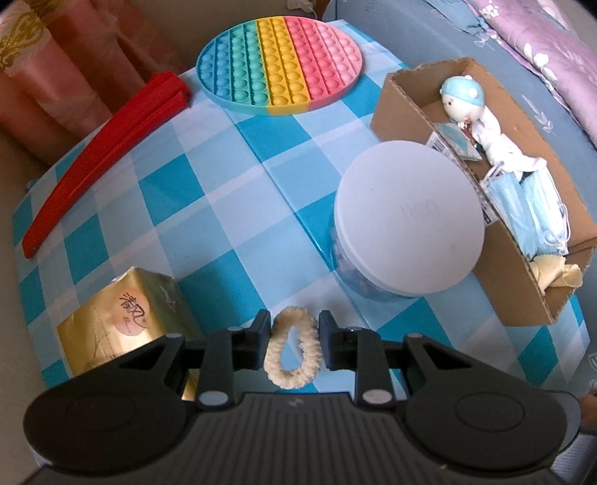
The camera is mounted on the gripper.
- For this image, is the camera closer to the gold tissue pack at (x=123, y=325) or not, when compared with the plush doll at (x=470, y=105)?
- yes
- Which sits closer to the camera, the white lid at (x=407, y=216) or the surface at (x=518, y=189), in this frame? Use a full sentence.
- Between the white lid at (x=407, y=216) and the surface at (x=518, y=189), the one closer to the camera is the white lid at (x=407, y=216).
- camera to the rainbow pop-it mat at (x=280, y=63) longer than camera to the surface at (x=152, y=266)?
- yes
- Report the depth value at the cardboard box at (x=403, y=101). Use a full sentence.
- Relative to the camera, the cardboard box at (x=403, y=101) sits at a depth of 172 mm.
- Need depth of the surface at (x=222, y=202) from the camera. Use a full sentence.
- From the lens, the surface at (x=222, y=202) is about 229 mm away.
- The red curved strip at (x=101, y=149) — depth? Use a full sentence.
- The red curved strip at (x=101, y=149) sits 231 mm from the camera.
- Need depth of the surface at (x=450, y=308) from the camera. Use a full sentence.
- The camera sees the surface at (x=450, y=308) at a depth of 201 mm.
